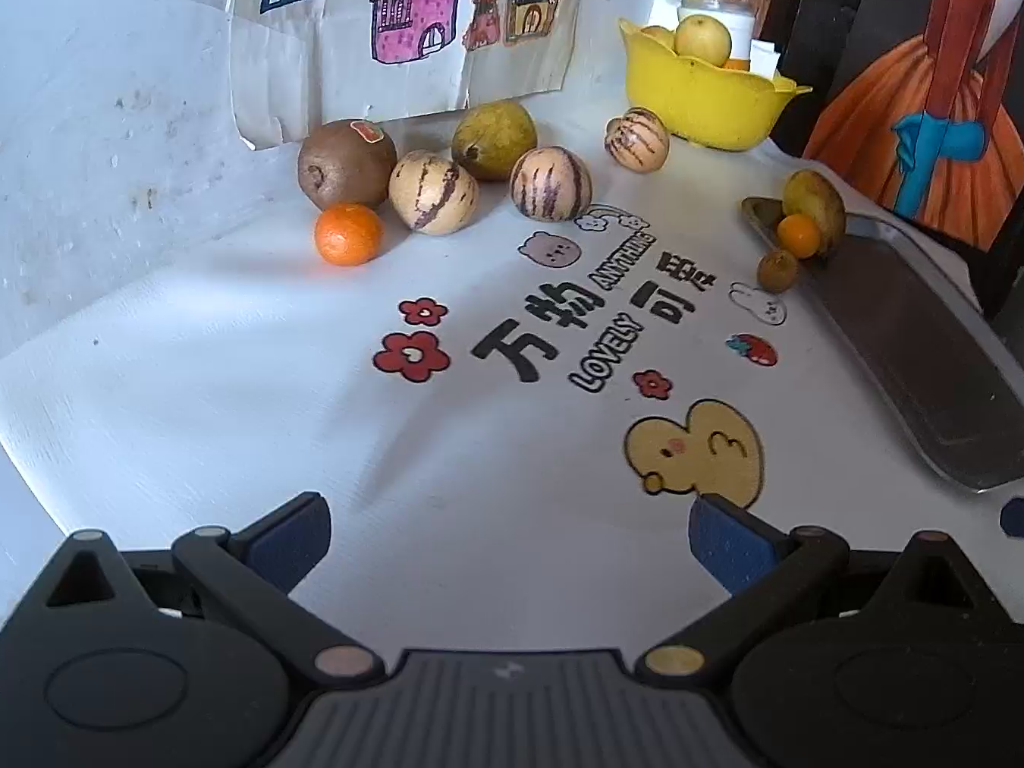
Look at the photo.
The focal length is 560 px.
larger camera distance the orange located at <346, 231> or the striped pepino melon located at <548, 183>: The striped pepino melon.
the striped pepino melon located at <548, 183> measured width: 50 mm.
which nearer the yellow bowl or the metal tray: The metal tray.
